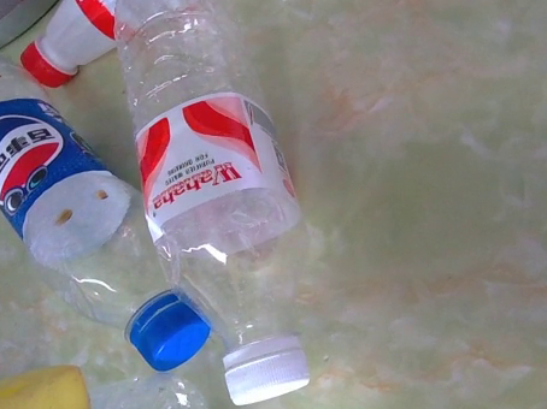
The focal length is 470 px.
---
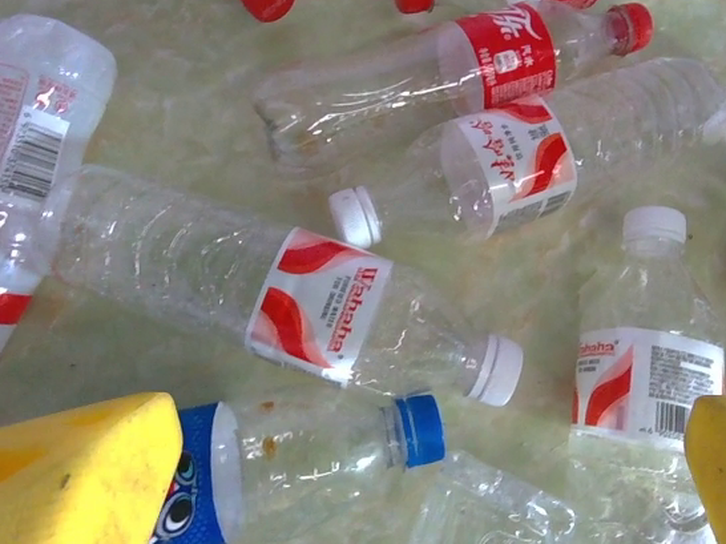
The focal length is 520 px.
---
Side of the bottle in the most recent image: right.
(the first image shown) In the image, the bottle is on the left.
